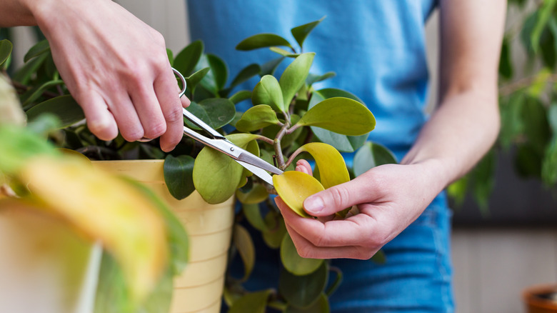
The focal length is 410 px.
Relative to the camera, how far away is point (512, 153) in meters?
1.49

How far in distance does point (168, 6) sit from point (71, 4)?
398mm

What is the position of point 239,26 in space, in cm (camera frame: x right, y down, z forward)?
(-6, -20, 61)

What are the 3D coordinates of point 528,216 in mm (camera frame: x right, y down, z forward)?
(919, 219, 1498)

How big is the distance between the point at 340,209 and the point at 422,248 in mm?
346

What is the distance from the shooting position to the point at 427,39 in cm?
162

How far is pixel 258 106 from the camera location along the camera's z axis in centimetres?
33

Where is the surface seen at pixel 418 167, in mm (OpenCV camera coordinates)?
(144, 11, 418)

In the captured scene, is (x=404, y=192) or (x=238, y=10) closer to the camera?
(x=404, y=192)

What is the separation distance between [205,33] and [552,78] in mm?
1195

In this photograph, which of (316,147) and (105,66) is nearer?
(105,66)

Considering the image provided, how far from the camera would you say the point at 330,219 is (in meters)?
0.34

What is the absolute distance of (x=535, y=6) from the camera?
1473 mm

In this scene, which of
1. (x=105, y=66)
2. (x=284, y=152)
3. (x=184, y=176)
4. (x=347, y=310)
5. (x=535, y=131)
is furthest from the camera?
(x=535, y=131)

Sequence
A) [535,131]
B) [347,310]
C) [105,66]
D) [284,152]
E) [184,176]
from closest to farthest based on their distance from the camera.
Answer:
1. [105,66]
2. [184,176]
3. [284,152]
4. [347,310]
5. [535,131]

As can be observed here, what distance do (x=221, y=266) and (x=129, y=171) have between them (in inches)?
5.6

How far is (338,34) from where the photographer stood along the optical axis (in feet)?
2.08

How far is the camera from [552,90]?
128 centimetres

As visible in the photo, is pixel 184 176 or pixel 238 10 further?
pixel 238 10

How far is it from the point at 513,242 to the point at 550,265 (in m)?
0.17

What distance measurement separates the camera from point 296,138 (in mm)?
416

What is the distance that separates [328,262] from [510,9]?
5.15 ft

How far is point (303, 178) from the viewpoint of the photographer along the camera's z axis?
314 millimetres
